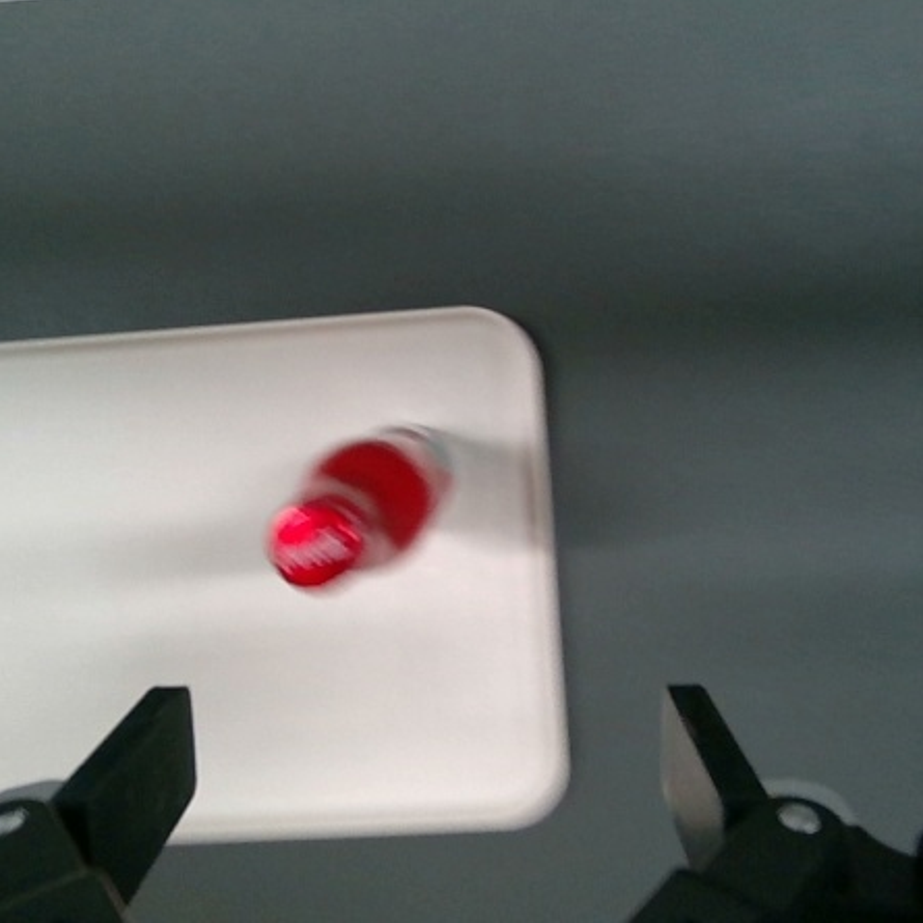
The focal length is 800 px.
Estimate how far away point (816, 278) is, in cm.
40.1
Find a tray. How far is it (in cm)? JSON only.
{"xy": [46, 550], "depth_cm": 42.0}
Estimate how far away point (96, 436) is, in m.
0.416
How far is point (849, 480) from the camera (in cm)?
40.5
